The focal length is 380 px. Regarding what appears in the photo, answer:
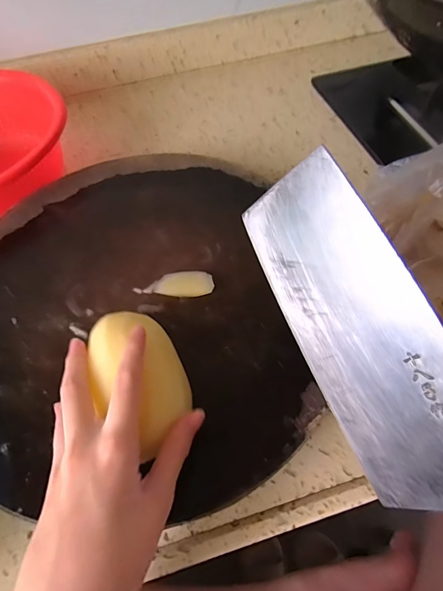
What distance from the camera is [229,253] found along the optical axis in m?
0.33

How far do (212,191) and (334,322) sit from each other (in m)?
0.20

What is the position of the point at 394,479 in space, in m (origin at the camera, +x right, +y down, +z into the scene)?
(0.107, 0.114, 0.236)

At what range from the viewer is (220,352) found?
0.918 feet

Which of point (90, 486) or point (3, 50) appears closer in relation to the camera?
point (90, 486)

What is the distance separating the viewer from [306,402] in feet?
0.84

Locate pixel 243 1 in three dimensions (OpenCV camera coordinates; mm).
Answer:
(30, -404, 525)

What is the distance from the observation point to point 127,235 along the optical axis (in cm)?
35.1

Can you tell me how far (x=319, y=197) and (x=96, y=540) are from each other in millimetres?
204

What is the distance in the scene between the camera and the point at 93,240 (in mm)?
348

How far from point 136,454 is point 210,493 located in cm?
5.9

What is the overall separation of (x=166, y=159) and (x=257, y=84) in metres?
0.25

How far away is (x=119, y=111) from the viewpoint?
528 mm

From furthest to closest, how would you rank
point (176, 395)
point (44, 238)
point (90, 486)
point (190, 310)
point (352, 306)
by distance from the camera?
point (44, 238) → point (190, 310) → point (176, 395) → point (352, 306) → point (90, 486)

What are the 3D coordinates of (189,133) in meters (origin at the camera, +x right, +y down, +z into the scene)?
(-0.042, -0.210, 0.494)

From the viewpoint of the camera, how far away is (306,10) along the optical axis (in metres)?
0.55

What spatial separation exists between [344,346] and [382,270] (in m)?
0.05

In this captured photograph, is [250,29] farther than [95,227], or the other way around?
[250,29]

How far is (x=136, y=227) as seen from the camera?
0.35 meters

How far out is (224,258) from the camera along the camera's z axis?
1.073 ft

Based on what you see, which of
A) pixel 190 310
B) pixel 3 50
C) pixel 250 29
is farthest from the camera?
pixel 250 29

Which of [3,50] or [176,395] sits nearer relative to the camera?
[176,395]

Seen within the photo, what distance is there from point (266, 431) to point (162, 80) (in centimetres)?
53.0
